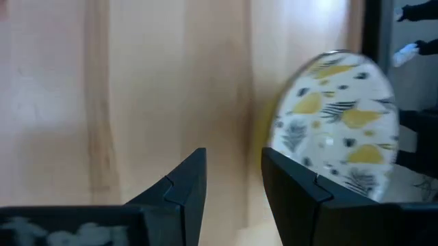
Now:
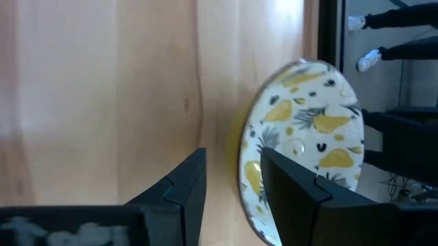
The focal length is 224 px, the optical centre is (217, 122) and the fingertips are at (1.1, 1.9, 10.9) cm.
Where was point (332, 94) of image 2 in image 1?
[364, 88]
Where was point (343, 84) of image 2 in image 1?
[377, 78]
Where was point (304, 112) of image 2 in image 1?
[333, 105]
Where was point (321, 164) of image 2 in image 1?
[348, 159]
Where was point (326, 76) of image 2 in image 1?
[359, 68]
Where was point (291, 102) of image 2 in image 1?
[319, 95]
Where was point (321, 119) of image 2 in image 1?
[350, 113]
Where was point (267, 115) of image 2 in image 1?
[294, 107]
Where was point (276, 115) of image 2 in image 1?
[304, 107]
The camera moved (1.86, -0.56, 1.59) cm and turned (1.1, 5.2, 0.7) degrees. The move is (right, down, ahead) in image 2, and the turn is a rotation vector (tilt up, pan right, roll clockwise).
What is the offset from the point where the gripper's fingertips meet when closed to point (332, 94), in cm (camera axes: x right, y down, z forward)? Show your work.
Same point in image 1: (364, 88)
Lens distortion: small
Without the rotation = (364, 88) rotated by (-1.1, -5.2, -0.7) degrees = (336, 92)
Disparity in x = 336 - 332 = 4 px, too small to triangulate
Depth ≈ 15.4 cm
Right of the camera = (x - centre x) · depth / focal length = (332 - 217) · 15.4 / 224 = 7.9 cm
Down from the camera = (y - centre y) · depth / focal length = (94 - 122) · 15.4 / 224 = -1.9 cm
Offset = (right, down, depth) - fingertips = (7.9, -1.9, 15.4) - (1.1, 1.9, 10.9) = (6.8, -3.8, 4.5) cm
Would closing now pinch that exact spot? no
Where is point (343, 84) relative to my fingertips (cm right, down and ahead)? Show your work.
Same point in image 1: (377, 78)
Lens distortion: small
Without the rotation = (377, 78) rotated by (-1.1, -5.2, -0.7) degrees = (347, 83)
Disparity in x = 347 - 343 = 4 px, too small to triangulate
Depth ≈ 14.6 cm
Right of the camera = (x - centre x) · depth / focal length = (343 - 217) · 14.6 / 224 = 8.2 cm
Down from the camera = (y - centre y) · depth / focal length = (84 - 122) · 14.6 / 224 = -2.5 cm
Offset = (right, down, depth) - fingertips = (8.2, -2.5, 14.6) - (1.1, 1.9, 10.9) = (7.1, -4.4, 3.7) cm
Would closing now pinch that exact spot? no
